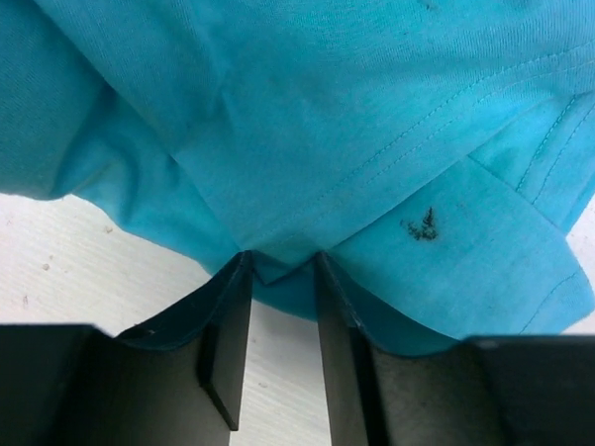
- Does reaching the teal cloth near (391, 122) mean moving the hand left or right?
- right
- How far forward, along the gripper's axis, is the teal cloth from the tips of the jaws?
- 0.9 inches
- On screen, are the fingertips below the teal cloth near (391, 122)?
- yes
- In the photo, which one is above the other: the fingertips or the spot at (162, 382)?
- the fingertips
